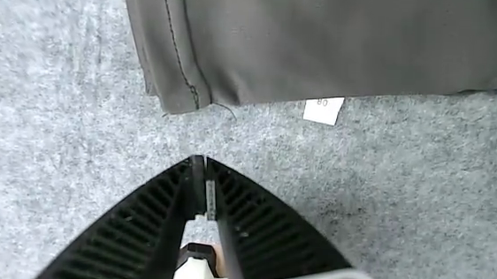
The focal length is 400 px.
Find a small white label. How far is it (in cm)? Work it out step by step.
Location: (324, 109)
Endpoints: (304, 111), (340, 111)
Span in the image = 340 - 304 = 36 px
Actual span ≈ 1.6 cm
Depth = focal length × actual span / span in the image = 400 × 1.6 / 36 = 17.8 cm
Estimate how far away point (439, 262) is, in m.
0.221
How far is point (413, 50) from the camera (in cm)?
17.3
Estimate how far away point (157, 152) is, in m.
0.195
